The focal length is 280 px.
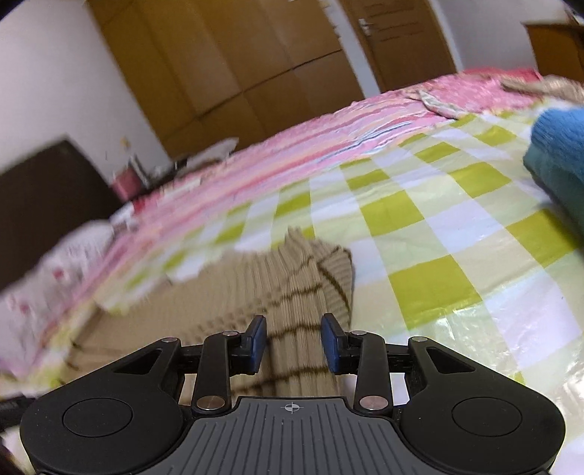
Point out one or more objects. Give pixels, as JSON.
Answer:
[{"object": "blue knitted garment", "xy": [561, 145]}]

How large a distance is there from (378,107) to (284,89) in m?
1.417

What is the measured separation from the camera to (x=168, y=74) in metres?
1.835

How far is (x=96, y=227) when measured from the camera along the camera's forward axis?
32.02 inches

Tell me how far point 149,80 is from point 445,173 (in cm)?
242.4

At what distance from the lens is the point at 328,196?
0.378 m

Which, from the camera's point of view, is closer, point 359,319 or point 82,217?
point 359,319

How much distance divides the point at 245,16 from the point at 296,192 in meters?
2.020

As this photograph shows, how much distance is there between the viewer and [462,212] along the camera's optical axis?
0.226 meters

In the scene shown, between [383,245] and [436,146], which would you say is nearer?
[383,245]

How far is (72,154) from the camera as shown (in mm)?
1121

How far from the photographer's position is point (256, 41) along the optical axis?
1.723 meters

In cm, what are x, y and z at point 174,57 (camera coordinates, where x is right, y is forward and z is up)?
(-93.6, 175.9, 146.2)

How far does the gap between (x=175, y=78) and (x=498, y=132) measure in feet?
7.492

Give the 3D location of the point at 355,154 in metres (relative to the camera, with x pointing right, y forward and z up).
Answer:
(0.119, 0.496, 0.156)

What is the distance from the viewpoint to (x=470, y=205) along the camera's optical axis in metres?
0.227

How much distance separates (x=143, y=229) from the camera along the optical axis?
2.852ft

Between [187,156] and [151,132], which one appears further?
[151,132]
